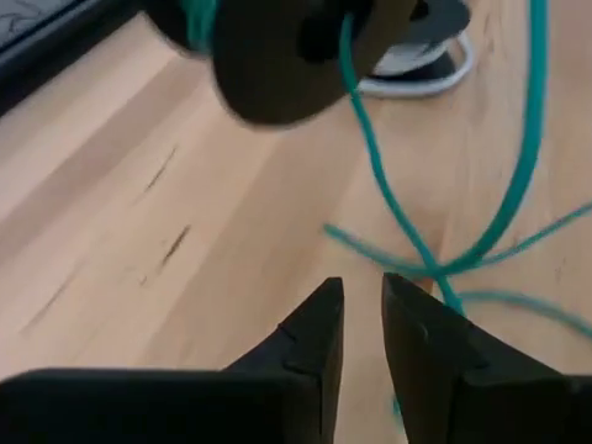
Operator: What's the left/right, up/down, in/out move that gets the jaws onto the black flat-flanged plastic spool seen at [276, 35]?
Robot: Left 20 mm, up 64 mm, back 8 mm.
